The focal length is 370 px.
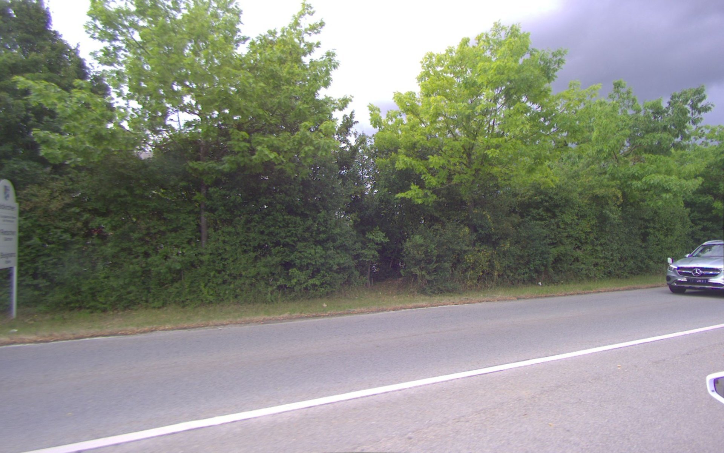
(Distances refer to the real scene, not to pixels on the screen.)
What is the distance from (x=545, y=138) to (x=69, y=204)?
11773 millimetres

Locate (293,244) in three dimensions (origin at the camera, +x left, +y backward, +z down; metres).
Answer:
(1.88, -9.73, 0.39)

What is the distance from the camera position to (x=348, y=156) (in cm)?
1300

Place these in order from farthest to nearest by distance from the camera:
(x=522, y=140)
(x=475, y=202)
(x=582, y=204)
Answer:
(x=582, y=204), (x=475, y=202), (x=522, y=140)

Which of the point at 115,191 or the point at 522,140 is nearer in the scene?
the point at 115,191

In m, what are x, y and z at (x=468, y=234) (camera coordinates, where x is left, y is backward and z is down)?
(-3.36, -12.01, 0.16)

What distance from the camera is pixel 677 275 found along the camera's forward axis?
37.8 ft

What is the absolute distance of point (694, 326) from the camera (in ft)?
19.9

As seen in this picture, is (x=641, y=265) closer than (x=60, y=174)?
No

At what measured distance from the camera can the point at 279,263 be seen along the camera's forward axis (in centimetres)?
973

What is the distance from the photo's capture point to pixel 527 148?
390 inches

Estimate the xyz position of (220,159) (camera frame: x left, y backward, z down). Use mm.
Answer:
(3366, -8683, -1556)

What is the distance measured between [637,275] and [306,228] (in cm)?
1250

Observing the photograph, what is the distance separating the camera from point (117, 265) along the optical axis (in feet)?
28.4

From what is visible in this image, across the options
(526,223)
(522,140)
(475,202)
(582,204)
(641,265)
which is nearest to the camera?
(522,140)

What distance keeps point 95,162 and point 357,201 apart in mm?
7754

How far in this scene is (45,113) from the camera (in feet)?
27.8

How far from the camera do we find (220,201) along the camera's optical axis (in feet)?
29.0

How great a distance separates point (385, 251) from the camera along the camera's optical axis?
14.3m

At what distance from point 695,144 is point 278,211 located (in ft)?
76.9

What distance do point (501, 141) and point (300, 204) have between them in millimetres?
5625

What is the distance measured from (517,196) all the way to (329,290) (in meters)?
9.95

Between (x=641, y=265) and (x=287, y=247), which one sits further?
(x=641, y=265)
